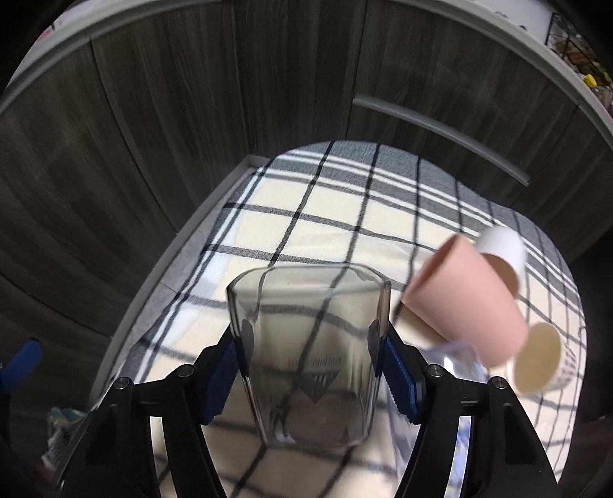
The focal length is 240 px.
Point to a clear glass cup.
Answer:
(307,307)

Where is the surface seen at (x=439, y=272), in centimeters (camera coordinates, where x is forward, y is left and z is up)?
(13.7, -8.3, -0.6)

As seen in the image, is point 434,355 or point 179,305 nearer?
point 434,355

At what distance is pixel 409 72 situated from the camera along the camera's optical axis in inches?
15.69

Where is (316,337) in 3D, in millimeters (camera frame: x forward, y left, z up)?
(90, -2, -29)

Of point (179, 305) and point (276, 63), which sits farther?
point (276, 63)

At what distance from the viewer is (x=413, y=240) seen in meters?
0.224

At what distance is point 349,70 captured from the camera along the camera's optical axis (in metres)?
0.460

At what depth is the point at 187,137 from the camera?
52.7cm

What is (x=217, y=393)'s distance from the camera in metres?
0.072

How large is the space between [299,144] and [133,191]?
0.552 m

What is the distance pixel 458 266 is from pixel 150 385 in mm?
175

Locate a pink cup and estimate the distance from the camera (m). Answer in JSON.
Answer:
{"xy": [467, 299], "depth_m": 0.130}

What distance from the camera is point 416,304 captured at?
0.154 meters

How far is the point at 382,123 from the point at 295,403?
683 mm

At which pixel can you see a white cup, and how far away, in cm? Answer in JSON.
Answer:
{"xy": [502, 245], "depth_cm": 15.5}

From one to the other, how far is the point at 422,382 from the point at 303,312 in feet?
0.173

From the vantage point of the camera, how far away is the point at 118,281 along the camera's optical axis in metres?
0.480

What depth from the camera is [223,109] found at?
0.601 meters

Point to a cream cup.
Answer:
(536, 364)

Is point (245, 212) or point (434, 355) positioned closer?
point (434, 355)
